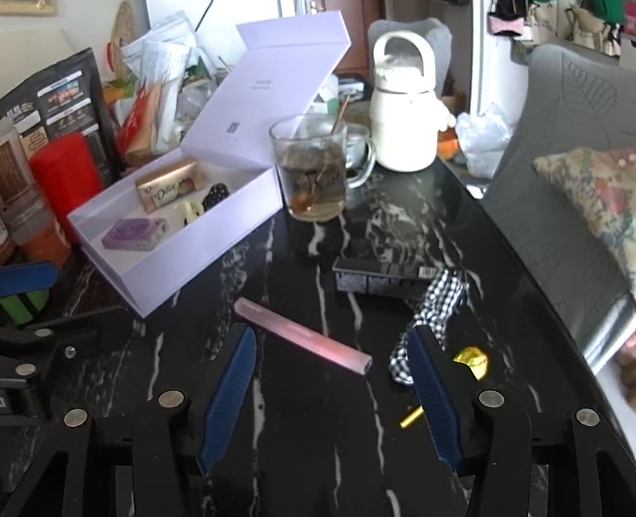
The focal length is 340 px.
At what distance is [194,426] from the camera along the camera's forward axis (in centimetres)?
7.1

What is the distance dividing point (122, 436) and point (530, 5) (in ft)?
7.38

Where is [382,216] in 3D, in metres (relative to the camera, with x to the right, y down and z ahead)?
(0.076, -0.049, 0.401)

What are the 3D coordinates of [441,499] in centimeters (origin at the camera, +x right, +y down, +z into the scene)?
(7.6, 15.5, 16.9)

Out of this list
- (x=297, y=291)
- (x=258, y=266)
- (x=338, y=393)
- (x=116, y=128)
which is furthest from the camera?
(x=116, y=128)

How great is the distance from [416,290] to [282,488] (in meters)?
0.20

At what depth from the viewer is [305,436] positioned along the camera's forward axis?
0.717 feet

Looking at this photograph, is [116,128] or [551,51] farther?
[116,128]

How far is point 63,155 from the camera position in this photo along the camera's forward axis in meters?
0.36

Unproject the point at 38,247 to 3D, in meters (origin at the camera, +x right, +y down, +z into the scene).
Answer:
(-0.369, -0.008, 0.343)

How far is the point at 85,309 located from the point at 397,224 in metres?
0.38

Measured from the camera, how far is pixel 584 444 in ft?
0.17

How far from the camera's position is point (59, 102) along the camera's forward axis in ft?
1.34

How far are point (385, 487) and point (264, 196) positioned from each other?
1.096 ft

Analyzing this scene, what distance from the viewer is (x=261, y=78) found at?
47.9 cm

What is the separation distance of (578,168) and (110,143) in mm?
712

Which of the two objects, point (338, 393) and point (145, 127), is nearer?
point (338, 393)

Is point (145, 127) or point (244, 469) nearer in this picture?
point (244, 469)

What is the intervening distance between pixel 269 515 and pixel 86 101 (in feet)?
2.01

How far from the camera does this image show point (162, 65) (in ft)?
1.94

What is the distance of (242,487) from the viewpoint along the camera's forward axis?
0.629ft

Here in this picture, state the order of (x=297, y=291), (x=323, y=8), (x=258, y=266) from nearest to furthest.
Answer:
1. (x=297, y=291)
2. (x=258, y=266)
3. (x=323, y=8)

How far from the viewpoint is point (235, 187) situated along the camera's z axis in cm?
47.7
